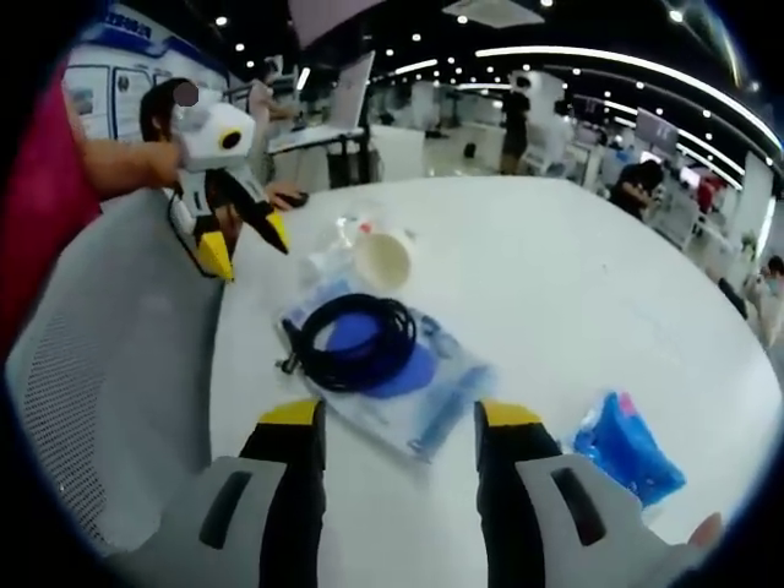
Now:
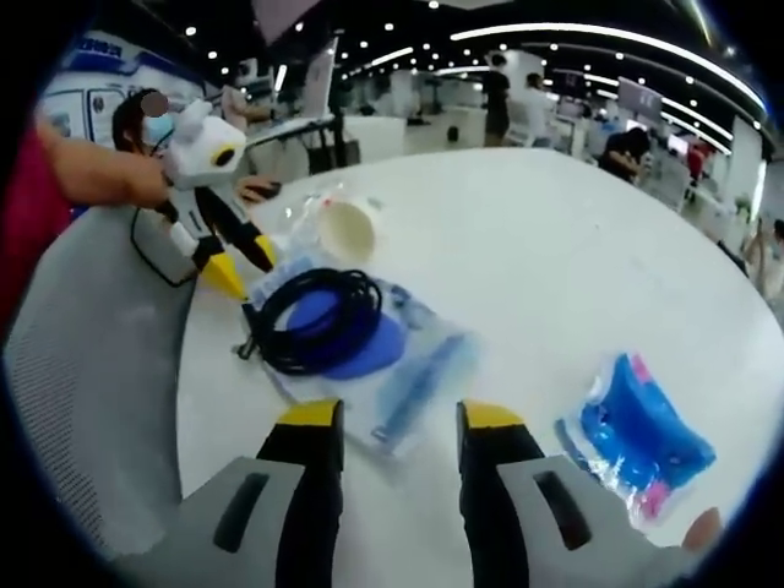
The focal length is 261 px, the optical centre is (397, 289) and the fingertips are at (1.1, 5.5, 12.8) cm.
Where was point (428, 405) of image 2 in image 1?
[456, 423]
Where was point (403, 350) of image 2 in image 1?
[434, 376]
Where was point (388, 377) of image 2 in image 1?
[422, 399]
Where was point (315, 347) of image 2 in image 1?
[355, 368]
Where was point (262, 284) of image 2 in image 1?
[302, 302]
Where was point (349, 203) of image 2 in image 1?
[387, 234]
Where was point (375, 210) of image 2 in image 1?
[410, 240]
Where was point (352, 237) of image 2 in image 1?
[387, 265]
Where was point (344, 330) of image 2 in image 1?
[382, 354]
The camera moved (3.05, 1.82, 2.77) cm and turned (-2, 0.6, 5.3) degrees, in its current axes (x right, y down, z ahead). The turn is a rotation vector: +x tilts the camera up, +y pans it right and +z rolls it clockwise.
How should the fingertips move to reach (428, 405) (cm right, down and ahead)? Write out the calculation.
In image 1: (456, 423)
Lens distortion: too large to triangulate
Depth by eye ≈ 13.4 cm
Right of the camera ≈ 1.7 cm
Down from the camera ≈ 6.5 cm
From the fingertips = (right, down, depth) - fingertips = (1.7, 6.5, 13.4) - (1.1, 5.5, 12.8) = (0.6, 1.0, 0.6) cm
Between the fingers? maybe
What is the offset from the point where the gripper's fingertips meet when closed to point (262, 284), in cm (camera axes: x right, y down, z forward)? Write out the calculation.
In image 1: (302, 302)
Lens distortion: too large to triangulate
Depth by eye ≈ 24.3 cm
Right of the camera ≈ -13.9 cm
Down from the camera ≈ -0.5 cm
From the fingertips = (right, down, depth) - fingertips = (-13.9, -0.5, 24.3) - (1.1, 5.5, 12.8) = (-15.0, -6.0, 11.5) cm
Between the fingers? no
